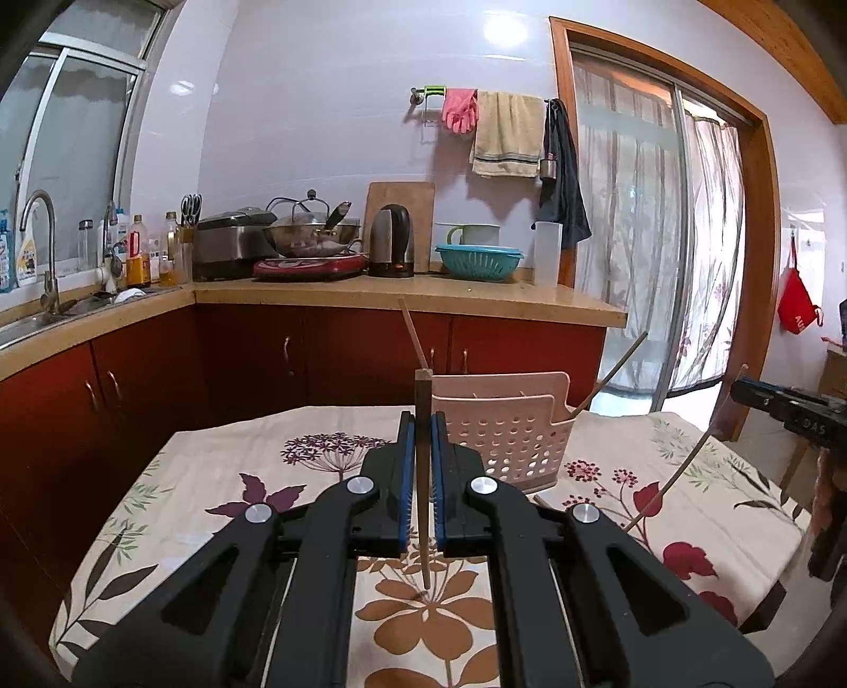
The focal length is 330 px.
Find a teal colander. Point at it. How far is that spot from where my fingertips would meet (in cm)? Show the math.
Where the fingertips would meet: pixel (422, 426), depth ≈ 13.1 cm
Teal colander: pixel (489, 263), depth ≈ 94.7 cm
Forward = object depth − fingertip depth = 94.7 − 13.1 = 81.6 cm
Right of the fingertips ≈ 19.9 cm
Down from the fingertips ≈ -26.8 cm
Straight-line distance = √(forward² + right² + down²) = √(81.6² + 19.9² + (-26.8)²) = 88.2 cm
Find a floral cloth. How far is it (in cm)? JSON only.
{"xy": [245, 464], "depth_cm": 38.8}
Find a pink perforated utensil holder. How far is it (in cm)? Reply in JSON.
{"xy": [510, 419], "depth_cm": 33.1}
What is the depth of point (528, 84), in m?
0.967
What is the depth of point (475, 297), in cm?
68.7
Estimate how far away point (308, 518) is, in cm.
6.2
